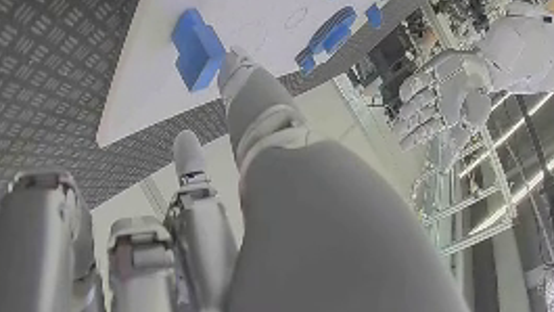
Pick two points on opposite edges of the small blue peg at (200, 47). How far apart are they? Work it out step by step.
True size ≈ 2.0 cm
Edges: (177, 59), (218, 38)
Size in pixels = √((218 - 177)² + (59 - 38)²) = 46 px
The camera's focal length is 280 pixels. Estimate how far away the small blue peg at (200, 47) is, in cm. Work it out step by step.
Distance from the camera = focal length · true size / size in pixels = 280 · 2.0 / 46 = 12.2 cm
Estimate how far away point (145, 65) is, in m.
0.133
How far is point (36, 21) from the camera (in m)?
0.071
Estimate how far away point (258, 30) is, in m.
0.190
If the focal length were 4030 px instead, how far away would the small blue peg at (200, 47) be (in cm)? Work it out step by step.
Distance from the camera = focal length · true size / size in pixels = 4030 · 2.0 / 46 = 175.2 cm
